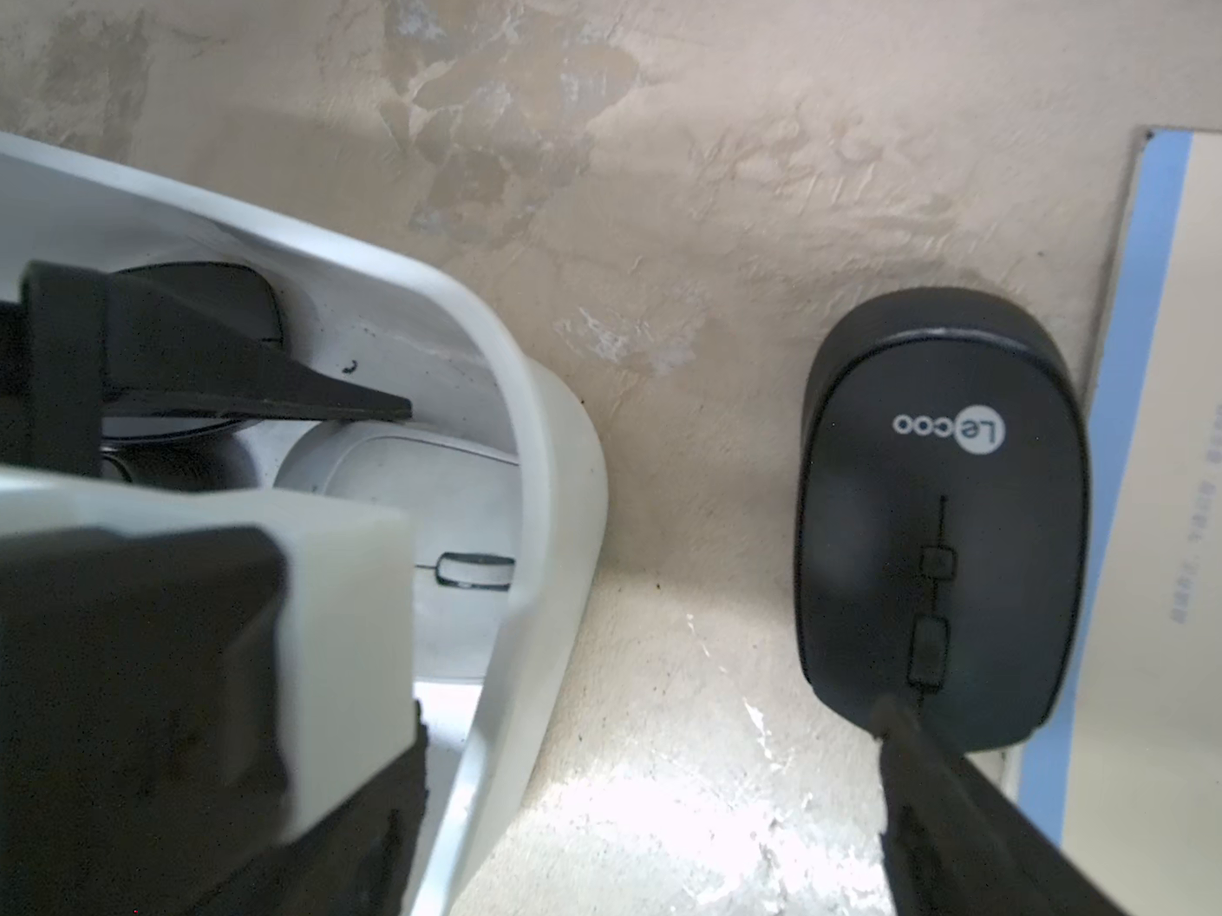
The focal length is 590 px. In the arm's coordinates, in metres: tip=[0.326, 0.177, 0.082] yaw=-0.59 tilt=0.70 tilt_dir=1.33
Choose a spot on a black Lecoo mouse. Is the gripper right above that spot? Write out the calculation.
Black Lecoo mouse: at (940, 513)
Spot straight below the gripper: (723, 654)
Offset right in the picture ≈ 0.052 m
Offset up in the picture ≈ 0.035 m
Picture right, in the arm's axes = (cos(yaw), sin(yaw)) = (cos(-0.59), sin(-0.59)) = (0.831, -0.556)
Picture up, in the arm's axes = (-sin(yaw), cos(yaw)) = (0.556, 0.831)
Move = offset right × picture right + offset up × picture up = 0.052 × (0.831, -0.556) + 0.035 × (0.556, 0.831) = (0.063, 0.000) m
New position = tip + move = (0.326, 0.177) + (0.063, 0.000) = (0.389, 0.177) m
Distance to move = √(0.063² + 0.000²) = 0.063 m
Lined up (within 0.02 m)? 0.063 ≥ 0.02, so no
